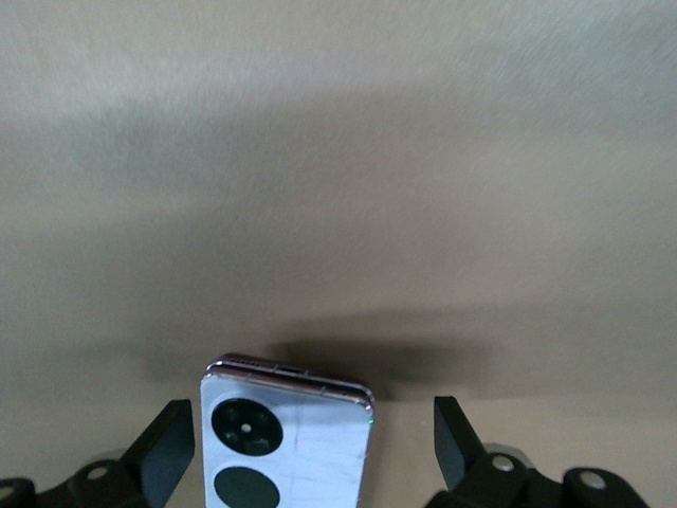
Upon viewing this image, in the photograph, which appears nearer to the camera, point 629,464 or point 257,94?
point 257,94

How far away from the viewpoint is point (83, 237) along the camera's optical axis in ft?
0.564

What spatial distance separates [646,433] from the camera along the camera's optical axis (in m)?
0.167

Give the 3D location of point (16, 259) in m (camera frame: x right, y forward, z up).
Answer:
(-0.145, 0.181, -0.002)

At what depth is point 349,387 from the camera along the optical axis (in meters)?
0.172

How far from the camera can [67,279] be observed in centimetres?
18.1

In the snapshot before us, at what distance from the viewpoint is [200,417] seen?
0.197m

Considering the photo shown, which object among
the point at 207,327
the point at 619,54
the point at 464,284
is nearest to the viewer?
the point at 619,54

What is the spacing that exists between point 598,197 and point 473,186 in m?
0.041

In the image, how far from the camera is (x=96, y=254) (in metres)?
0.174

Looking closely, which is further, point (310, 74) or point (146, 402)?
point (146, 402)

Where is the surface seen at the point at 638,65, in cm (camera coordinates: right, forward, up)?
(8.9, 12.1, 5.7)

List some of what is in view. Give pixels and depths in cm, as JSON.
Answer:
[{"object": "phone", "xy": [285, 445], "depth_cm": 17.7}]

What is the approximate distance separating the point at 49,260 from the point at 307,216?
0.393 feet

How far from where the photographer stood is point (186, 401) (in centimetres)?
14.6

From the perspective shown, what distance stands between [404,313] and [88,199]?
136mm

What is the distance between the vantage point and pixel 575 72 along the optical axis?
12.4cm

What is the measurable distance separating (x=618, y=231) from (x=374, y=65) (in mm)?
100
